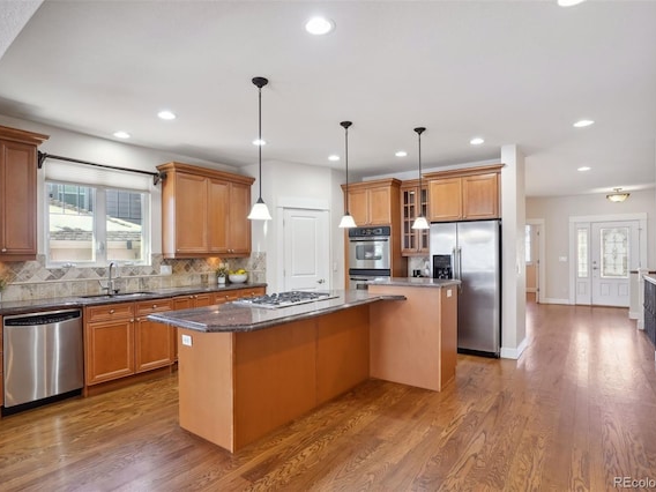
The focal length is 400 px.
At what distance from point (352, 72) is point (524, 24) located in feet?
3.62

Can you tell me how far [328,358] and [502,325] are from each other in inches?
104

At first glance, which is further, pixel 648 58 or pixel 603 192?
pixel 603 192

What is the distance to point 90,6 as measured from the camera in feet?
6.75

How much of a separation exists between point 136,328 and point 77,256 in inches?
42.0

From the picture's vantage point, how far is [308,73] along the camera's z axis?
9.51 feet

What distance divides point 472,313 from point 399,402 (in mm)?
2104

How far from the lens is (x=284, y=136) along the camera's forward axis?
178 inches

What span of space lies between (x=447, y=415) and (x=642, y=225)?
818cm

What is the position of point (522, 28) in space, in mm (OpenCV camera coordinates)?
(1115, -1248, 2331)

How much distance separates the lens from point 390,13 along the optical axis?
216 cm

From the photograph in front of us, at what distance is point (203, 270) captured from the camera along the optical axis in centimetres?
546

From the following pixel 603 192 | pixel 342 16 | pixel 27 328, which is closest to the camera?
pixel 342 16

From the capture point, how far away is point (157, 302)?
420 cm

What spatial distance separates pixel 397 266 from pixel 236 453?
4.00 meters

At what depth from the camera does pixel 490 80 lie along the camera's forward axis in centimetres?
304

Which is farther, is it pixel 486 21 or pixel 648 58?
pixel 648 58

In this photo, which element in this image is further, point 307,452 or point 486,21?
point 307,452

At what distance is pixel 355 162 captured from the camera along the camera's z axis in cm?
589

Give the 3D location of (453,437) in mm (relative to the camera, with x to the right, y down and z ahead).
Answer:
(893, 1365, 2891)

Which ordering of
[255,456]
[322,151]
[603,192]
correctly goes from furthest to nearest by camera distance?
[603,192]
[322,151]
[255,456]

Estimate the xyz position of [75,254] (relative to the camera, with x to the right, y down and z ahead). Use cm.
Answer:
(-271, 9, 426)

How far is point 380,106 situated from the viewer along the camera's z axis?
3.60 m
